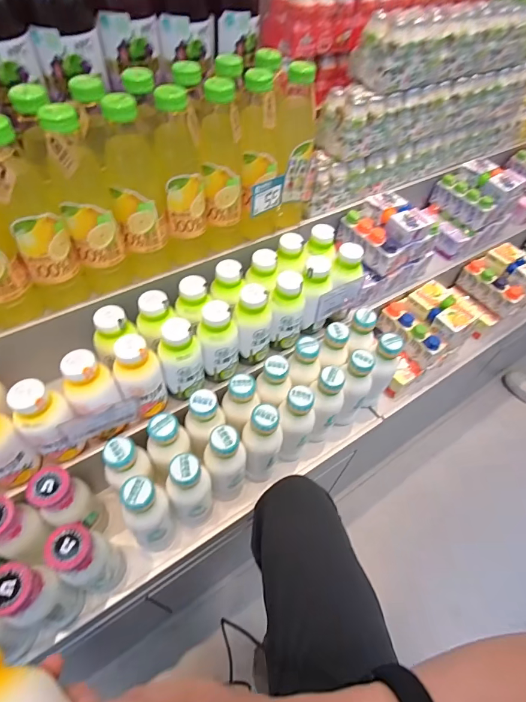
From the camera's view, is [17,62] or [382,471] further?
[382,471]

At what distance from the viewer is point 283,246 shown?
0.647 m

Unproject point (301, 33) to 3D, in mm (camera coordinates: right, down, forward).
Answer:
(64, -532, 644)

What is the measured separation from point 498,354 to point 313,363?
1174mm

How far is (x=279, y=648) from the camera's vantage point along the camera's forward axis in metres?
0.469

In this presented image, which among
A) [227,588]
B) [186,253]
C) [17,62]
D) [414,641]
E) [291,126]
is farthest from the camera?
[414,641]

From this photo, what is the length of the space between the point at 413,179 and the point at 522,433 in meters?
1.176

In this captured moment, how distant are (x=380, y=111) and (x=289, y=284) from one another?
0.370 meters

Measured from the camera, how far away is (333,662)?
459mm

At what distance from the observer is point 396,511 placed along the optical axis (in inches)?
51.56

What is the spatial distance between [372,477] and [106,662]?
91.7 cm

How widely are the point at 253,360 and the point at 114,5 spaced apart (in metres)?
0.522

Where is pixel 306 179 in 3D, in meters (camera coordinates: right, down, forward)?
(0.074, -0.291, 0.652)

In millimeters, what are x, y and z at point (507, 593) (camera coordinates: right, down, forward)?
(805, 797, 1264)

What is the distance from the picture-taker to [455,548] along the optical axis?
1.303 metres

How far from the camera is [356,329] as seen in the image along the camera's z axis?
0.693 m

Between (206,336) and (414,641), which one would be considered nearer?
(206,336)

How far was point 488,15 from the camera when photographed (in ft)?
2.292

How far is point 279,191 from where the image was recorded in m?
0.640

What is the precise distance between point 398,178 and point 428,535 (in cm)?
112.1

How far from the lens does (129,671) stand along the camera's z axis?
0.863 meters

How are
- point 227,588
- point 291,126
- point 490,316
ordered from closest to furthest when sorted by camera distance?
point 291,126 → point 490,316 → point 227,588

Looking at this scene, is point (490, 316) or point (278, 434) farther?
point (490, 316)
